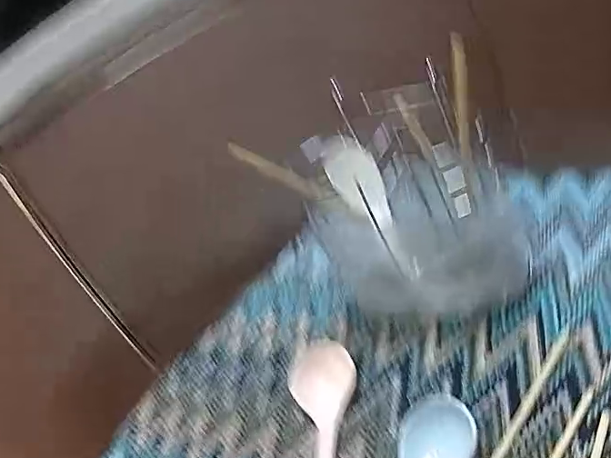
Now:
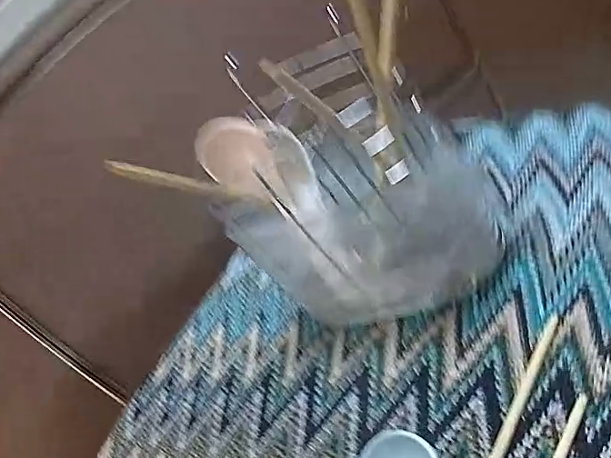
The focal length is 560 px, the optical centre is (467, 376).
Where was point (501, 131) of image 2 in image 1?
[534, 183]
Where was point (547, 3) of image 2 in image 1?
[578, 72]
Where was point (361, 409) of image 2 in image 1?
[402, 384]
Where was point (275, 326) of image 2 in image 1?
[324, 316]
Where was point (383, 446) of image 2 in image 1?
[428, 412]
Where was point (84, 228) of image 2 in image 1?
[153, 204]
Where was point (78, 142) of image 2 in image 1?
[163, 126]
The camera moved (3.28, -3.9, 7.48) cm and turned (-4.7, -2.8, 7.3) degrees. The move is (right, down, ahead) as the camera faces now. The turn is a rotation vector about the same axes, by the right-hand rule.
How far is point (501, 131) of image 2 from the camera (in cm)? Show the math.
Same point in image 1: (534, 183)
Lens distortion: too large to triangulate
Depth by eye ≈ 40.9 cm
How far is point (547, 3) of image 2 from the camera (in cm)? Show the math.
Same point in image 1: (578, 72)
Lens distortion: too large to triangulate
Depth by eye ≈ 65.3 cm
